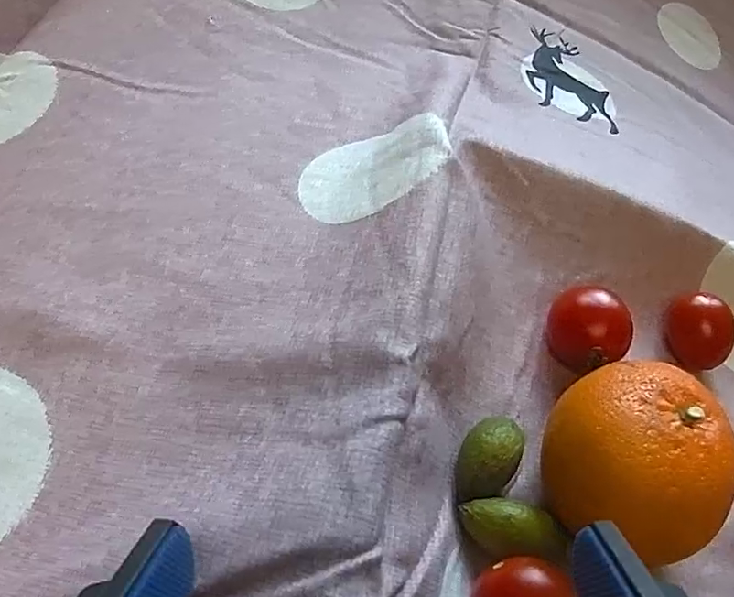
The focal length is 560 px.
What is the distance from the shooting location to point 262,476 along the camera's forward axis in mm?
123

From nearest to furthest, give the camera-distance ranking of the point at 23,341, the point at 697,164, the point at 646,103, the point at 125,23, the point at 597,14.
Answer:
the point at 23,341, the point at 125,23, the point at 697,164, the point at 646,103, the point at 597,14

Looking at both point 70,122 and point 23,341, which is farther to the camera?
point 70,122

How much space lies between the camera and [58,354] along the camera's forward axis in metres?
0.158

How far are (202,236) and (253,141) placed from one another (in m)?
0.060

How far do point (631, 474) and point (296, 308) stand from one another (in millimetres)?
107

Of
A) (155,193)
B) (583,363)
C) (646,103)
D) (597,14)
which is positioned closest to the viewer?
(583,363)

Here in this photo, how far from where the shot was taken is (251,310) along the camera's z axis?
0.174m

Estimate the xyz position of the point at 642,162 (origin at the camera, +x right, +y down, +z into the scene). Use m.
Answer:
(0.151, -0.080, 0.280)

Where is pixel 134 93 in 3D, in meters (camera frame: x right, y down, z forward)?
(-0.109, -0.099, 0.237)

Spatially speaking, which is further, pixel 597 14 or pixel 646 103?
pixel 597 14

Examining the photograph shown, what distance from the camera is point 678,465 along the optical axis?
0.401ft

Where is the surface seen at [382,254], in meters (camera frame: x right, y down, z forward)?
(0.005, -0.014, 0.177)

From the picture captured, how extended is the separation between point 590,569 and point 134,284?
0.161 metres

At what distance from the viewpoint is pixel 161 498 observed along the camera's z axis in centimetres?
12.3

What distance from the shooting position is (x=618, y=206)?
0.218m

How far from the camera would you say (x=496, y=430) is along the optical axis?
0.154 m

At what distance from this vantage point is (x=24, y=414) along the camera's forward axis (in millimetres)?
143

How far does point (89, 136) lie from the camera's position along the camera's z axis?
0.715ft

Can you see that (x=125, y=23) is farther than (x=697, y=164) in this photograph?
No

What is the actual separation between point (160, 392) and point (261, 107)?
153 mm

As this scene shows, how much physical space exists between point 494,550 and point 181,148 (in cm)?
19.5

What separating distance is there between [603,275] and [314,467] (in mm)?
150
